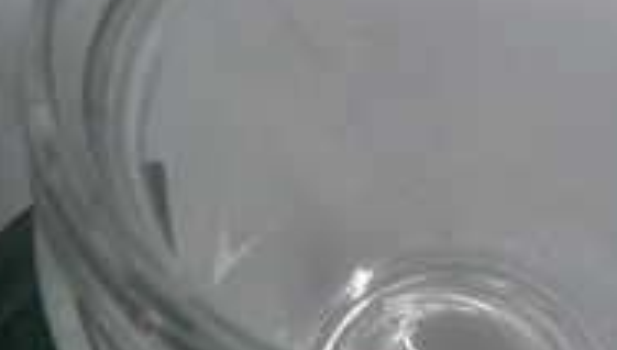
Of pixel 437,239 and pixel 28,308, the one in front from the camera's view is pixel 28,308.
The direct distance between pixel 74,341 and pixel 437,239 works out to 12.5 centimeters.
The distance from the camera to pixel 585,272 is 18.1 centimeters.
